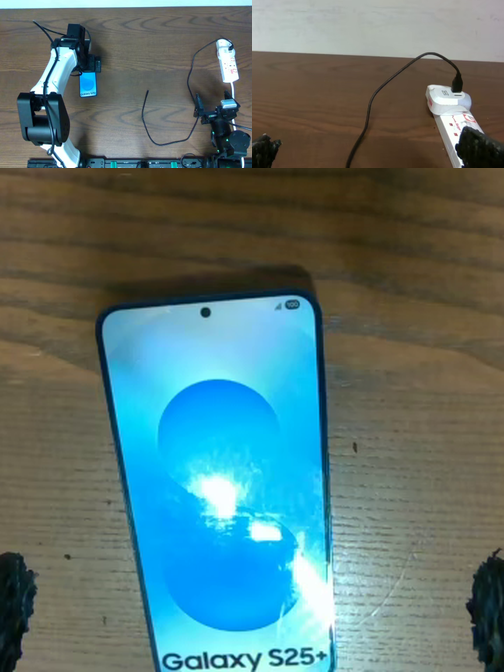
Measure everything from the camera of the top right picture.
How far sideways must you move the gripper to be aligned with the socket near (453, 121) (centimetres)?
The left/right displacement of the socket near (453, 121) relative to the tool tip is 15.8 centimetres right.
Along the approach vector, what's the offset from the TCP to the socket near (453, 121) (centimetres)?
Projected onto the approach axis, the distance from the fingertips to the socket near (453, 121) comes to 18.7 centimetres.
